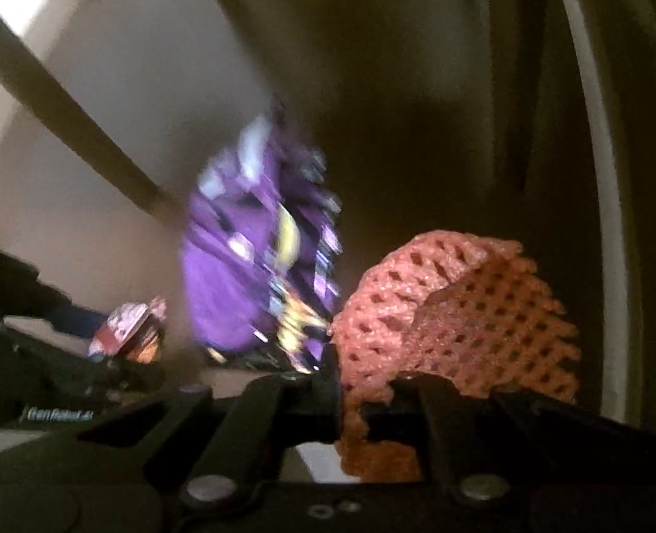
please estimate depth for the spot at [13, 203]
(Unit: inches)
22.9 inches

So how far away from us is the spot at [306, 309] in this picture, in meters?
0.362 meters

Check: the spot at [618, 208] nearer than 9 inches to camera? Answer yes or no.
no

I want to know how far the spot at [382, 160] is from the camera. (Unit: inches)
16.5 inches

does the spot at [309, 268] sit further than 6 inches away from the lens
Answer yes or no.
yes

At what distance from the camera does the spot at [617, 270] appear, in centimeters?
32.0 centimeters

